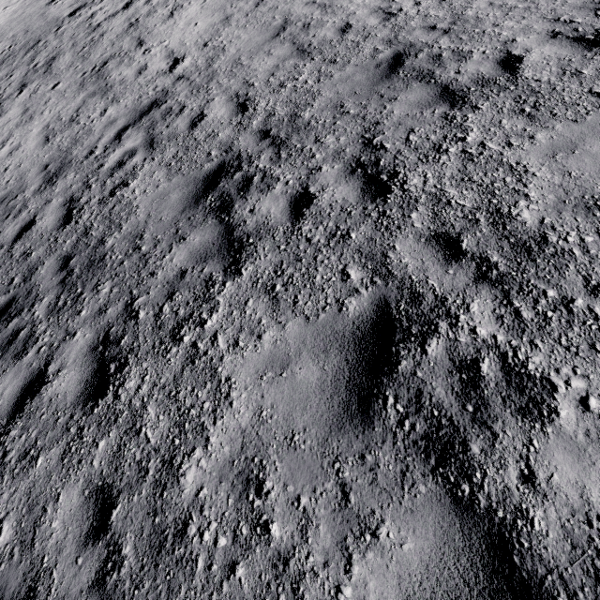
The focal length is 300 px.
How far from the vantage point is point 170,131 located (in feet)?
21.5

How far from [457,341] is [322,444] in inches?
57.0

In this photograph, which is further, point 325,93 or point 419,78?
point 325,93

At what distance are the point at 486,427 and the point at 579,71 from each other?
5.22 m

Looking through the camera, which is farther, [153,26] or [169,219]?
[153,26]

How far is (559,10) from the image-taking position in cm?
528

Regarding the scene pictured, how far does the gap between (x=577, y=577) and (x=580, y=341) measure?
5.10 ft

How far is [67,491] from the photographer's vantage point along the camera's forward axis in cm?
280

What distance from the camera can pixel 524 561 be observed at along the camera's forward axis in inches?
70.7

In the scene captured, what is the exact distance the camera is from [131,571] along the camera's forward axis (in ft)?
7.59

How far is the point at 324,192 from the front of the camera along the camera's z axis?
4.17 meters

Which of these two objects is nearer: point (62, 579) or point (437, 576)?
point (437, 576)

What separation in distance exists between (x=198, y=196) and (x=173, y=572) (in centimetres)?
473

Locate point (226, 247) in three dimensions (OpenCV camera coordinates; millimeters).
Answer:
(-1005, -711, 4098)

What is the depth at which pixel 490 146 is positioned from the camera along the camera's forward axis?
3.81 meters

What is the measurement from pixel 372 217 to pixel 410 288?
114 cm

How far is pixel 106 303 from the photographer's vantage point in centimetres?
415

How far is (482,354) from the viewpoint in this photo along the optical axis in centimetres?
250

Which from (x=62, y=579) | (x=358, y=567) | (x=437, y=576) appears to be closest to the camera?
(x=437, y=576)

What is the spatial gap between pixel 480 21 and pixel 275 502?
8515mm

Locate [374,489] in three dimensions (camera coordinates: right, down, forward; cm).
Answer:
(54, 138, 219)

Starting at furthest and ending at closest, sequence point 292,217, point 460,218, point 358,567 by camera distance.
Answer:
1. point 292,217
2. point 460,218
3. point 358,567

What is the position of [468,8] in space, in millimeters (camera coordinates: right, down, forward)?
(3469, -6000, 6184)
